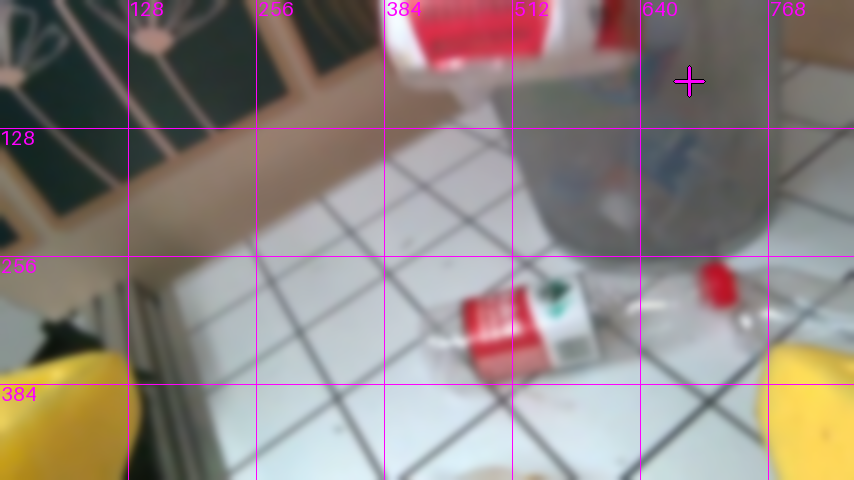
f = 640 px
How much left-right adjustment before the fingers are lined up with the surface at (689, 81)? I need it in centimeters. Right: 16.6cm
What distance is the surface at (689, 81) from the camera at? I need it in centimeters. 41.5cm
